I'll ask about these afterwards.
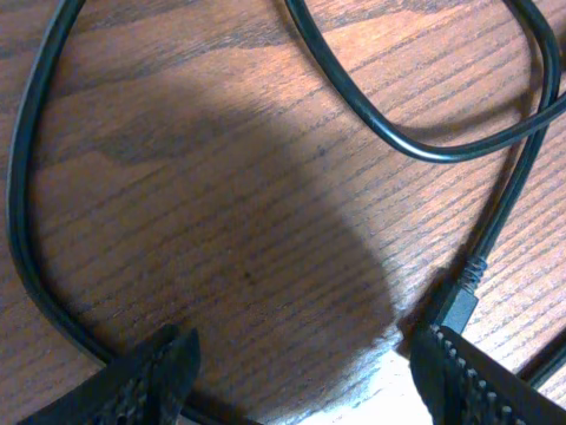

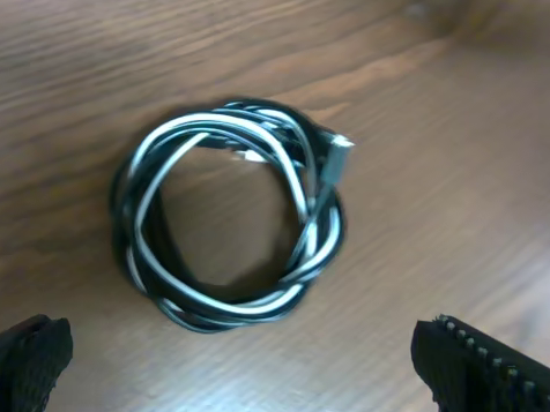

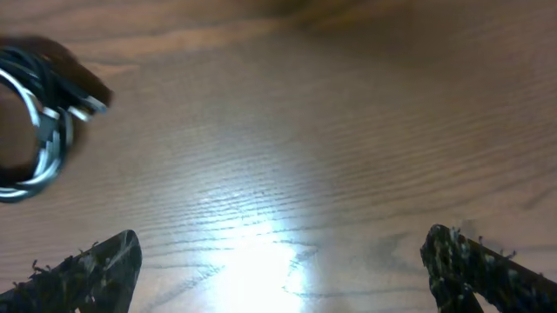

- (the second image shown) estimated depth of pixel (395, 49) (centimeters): 29
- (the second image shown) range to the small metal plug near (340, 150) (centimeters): 20
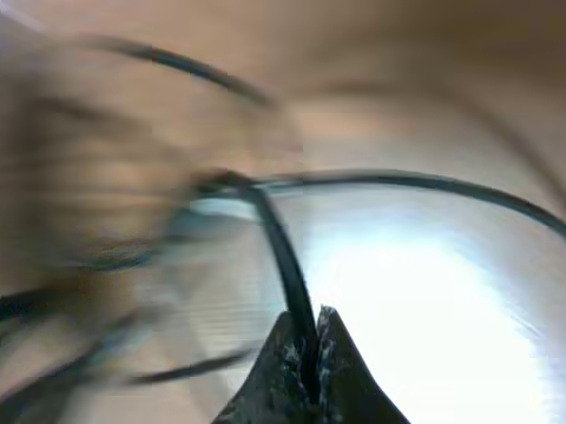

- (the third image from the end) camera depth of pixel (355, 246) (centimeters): 23
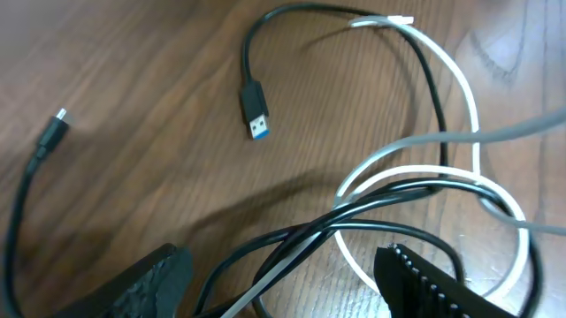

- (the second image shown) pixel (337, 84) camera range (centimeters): 26
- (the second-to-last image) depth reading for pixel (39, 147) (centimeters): 22
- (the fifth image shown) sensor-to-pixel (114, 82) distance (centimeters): 19
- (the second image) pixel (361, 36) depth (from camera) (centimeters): 28
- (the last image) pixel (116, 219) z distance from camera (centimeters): 16
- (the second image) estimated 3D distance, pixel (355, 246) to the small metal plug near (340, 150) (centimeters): 6
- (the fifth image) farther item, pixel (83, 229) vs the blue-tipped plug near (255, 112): blue-tipped plug near (255, 112)
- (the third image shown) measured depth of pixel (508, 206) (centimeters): 24
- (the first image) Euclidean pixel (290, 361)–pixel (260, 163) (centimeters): 5
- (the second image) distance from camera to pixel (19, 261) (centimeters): 17
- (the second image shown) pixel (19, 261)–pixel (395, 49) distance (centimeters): 28
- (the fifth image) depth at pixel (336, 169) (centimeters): 19
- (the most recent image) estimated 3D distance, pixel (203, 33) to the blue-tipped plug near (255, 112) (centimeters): 8
